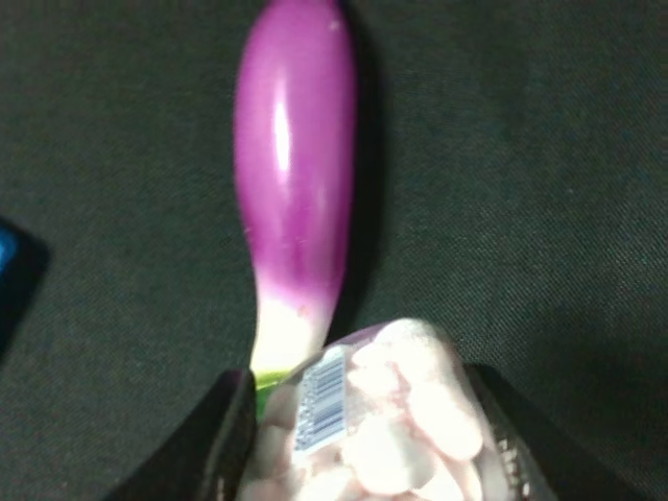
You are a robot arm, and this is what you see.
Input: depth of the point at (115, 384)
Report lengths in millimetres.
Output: Estimated at 311 millimetres.
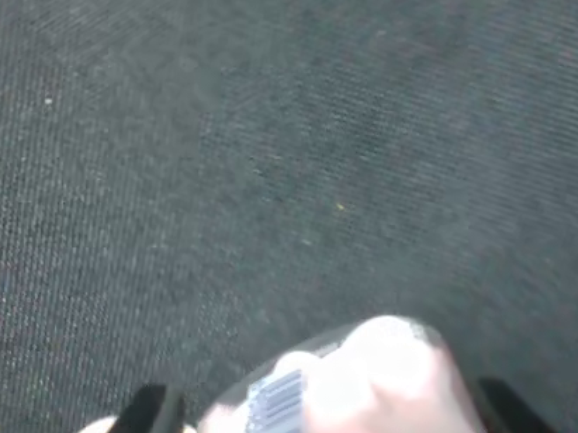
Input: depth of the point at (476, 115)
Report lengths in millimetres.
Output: Estimated at 253 millimetres.
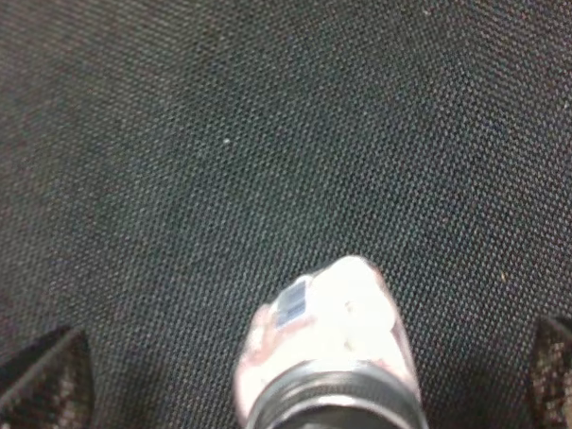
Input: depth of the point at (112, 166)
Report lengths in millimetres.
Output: Estimated at 173 millimetres.
